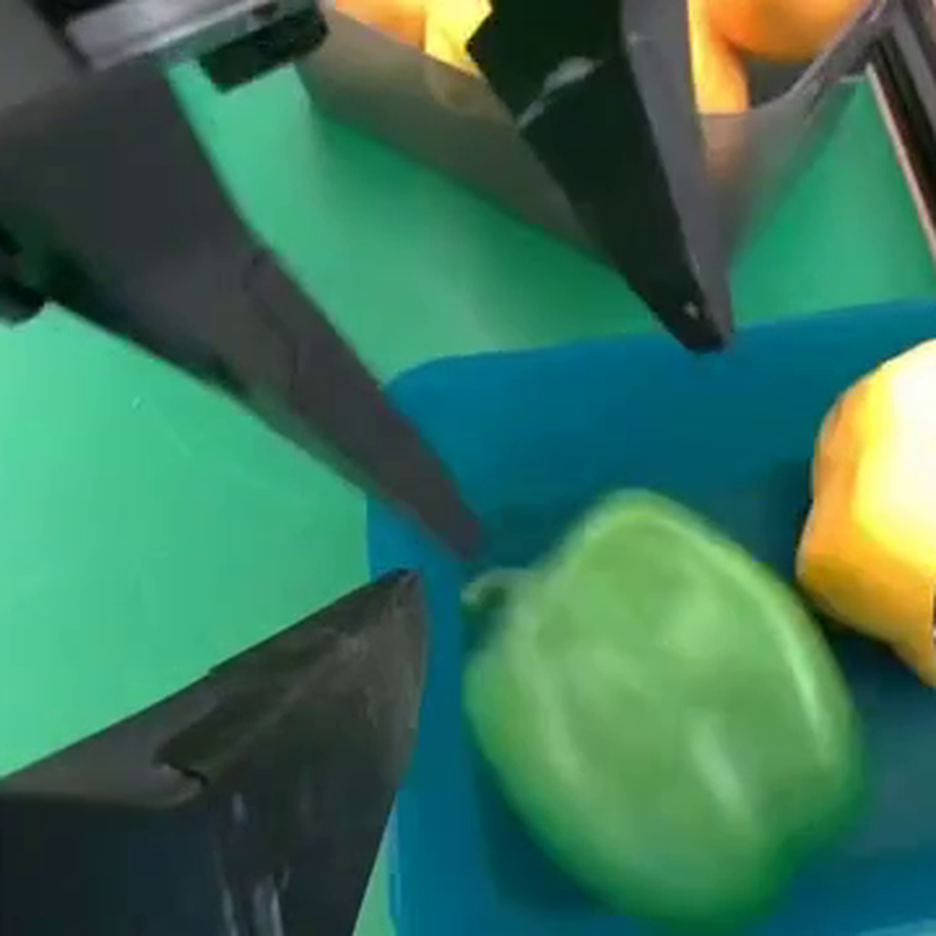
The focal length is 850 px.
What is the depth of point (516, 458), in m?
0.22
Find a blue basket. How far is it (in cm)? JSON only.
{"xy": [565, 425], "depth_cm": 21.3}
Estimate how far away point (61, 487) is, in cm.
24.7
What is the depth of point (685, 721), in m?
0.15
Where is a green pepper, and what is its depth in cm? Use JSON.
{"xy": [656, 700], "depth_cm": 14.9}
